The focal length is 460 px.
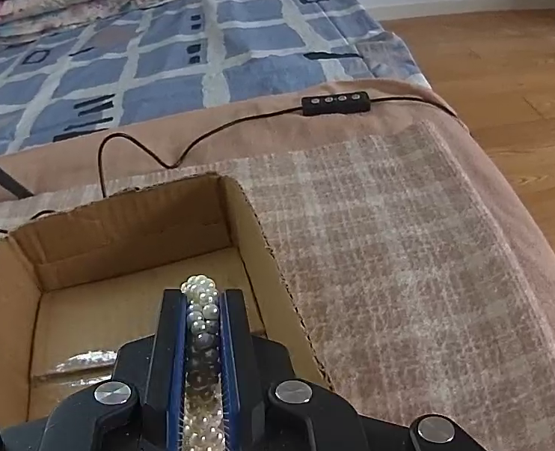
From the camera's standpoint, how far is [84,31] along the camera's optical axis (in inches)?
35.11

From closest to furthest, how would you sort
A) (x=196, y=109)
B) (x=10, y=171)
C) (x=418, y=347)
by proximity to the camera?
1. (x=418, y=347)
2. (x=10, y=171)
3. (x=196, y=109)

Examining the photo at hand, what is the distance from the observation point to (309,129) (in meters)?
0.43

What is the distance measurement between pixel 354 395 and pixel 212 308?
0.474ft

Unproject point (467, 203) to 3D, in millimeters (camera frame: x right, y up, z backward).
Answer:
(140, 13, -317)

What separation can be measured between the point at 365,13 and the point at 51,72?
557 mm

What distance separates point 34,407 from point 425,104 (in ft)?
1.41

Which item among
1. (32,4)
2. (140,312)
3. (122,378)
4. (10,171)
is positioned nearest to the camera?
(122,378)

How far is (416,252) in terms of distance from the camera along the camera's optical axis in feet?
0.98

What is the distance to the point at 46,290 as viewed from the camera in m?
0.31

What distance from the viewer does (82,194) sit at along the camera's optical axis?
0.40m

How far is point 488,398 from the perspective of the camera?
21.4cm

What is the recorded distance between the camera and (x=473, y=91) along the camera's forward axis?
1.08 metres

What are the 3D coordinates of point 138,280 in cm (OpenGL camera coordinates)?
(-9.6, -3.9, -30.9)

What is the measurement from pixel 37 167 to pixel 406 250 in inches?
15.16

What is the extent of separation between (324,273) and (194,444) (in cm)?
20.2

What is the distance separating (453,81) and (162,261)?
106.5cm

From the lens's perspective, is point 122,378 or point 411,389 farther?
point 411,389

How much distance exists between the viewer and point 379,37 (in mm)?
600

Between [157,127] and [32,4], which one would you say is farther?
[32,4]

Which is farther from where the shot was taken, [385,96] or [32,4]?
[32,4]

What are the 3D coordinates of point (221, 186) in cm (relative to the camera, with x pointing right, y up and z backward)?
(-3.6, 2.5, -29.6)

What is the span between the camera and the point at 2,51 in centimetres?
91.8
